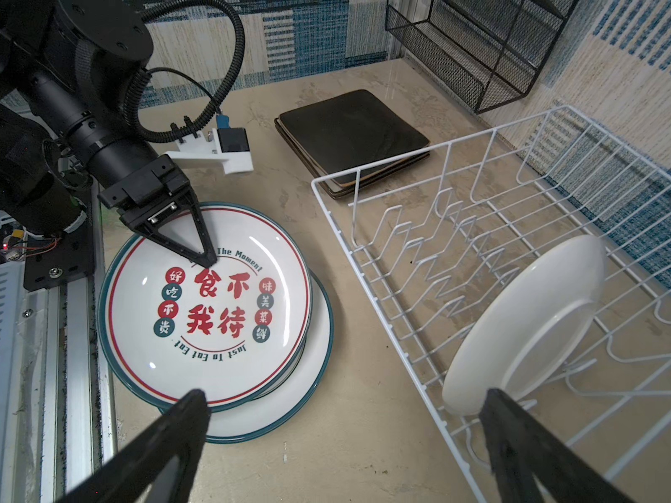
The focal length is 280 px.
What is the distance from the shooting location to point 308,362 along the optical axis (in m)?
0.315

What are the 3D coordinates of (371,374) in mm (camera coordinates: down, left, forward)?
(133, -42, 328)

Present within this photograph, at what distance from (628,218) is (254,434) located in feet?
2.010

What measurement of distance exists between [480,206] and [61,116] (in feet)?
1.733

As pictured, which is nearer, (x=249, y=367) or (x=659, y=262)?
(x=249, y=367)

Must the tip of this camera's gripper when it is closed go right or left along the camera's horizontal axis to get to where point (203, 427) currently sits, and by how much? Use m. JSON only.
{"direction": "left", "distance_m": 0.046}

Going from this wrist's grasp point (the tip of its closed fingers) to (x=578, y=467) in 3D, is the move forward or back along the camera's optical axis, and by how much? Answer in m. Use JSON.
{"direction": "back", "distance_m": 0.034}

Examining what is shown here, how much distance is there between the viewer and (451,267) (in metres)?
0.404

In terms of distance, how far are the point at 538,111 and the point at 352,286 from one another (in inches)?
19.18

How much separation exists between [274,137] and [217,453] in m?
0.466

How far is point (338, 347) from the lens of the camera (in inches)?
13.53

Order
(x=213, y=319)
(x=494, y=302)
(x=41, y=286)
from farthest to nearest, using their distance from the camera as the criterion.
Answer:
1. (x=41, y=286)
2. (x=213, y=319)
3. (x=494, y=302)

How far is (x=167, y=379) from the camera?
0.934ft

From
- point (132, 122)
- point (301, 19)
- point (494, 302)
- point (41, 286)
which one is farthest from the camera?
point (301, 19)

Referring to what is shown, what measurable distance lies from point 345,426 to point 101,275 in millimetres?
356

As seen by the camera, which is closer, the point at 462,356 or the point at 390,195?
the point at 462,356

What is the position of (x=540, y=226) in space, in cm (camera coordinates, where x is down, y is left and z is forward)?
(-3.8, -33.2, 44.4)

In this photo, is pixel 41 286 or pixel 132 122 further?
pixel 41 286

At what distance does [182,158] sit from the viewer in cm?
29.2

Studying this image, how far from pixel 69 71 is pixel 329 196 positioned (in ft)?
1.038

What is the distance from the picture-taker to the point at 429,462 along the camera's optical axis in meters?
0.287

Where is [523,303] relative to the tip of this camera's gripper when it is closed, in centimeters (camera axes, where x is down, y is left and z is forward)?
(-1.5, -13.1, 10.1)

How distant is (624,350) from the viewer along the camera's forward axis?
35.3 cm

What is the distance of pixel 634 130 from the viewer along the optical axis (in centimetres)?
40.9

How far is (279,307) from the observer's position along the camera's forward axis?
1.073 ft

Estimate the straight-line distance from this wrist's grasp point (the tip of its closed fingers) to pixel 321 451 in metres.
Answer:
0.240

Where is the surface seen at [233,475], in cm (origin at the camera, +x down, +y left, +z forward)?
(20.1, 9.7, 27.8)
